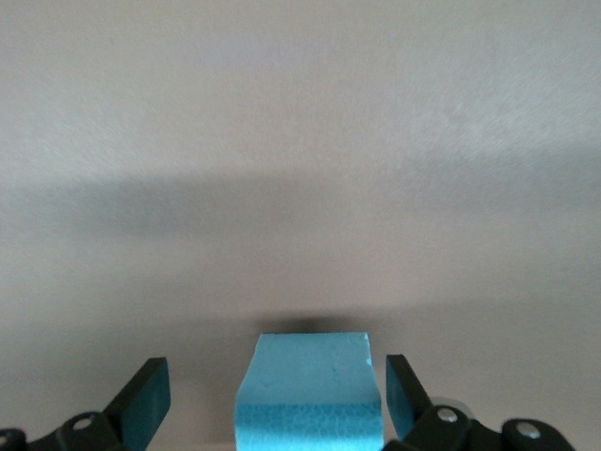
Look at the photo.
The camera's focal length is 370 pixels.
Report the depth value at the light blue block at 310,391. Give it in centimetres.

approx. 14.1 centimetres

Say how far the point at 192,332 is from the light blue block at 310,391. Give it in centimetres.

approx. 8.7 centimetres

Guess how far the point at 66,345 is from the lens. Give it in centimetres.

approx. 20.8 centimetres

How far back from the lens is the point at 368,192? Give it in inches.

approx. 7.2 inches

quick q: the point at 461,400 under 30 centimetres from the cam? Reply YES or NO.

YES

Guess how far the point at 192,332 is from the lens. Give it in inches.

approx. 7.9 inches

